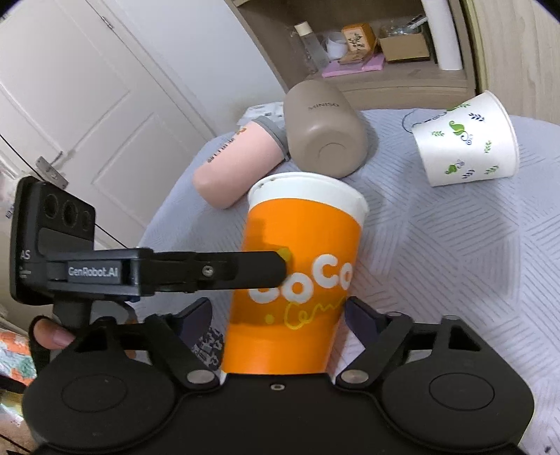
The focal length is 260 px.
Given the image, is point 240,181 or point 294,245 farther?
point 240,181

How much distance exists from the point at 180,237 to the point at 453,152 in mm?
323

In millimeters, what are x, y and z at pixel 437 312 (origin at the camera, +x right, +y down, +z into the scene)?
(106, 46, 144)

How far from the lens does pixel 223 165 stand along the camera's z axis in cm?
27.4

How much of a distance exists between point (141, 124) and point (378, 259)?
1.349 m

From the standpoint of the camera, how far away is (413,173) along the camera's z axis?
0.692 ft

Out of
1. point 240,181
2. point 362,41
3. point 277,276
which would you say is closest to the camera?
point 277,276

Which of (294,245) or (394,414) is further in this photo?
(294,245)

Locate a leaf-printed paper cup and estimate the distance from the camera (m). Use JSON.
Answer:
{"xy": [462, 140], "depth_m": 0.142}

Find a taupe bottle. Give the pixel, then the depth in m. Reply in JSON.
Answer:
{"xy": [325, 136], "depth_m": 0.206}

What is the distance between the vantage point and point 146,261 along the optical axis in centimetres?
9.1

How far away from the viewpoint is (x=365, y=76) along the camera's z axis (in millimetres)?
519

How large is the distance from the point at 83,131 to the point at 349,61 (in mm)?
1136

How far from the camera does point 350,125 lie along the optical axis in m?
0.199

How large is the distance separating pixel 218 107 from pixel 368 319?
1.463 metres

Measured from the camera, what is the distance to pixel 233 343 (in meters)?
0.142

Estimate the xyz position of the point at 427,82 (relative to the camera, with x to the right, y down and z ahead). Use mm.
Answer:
(321, -340, 408)

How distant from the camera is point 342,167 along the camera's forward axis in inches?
9.08

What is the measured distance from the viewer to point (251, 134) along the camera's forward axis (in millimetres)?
271

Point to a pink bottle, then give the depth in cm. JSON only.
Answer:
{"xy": [238, 164], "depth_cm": 27.5}
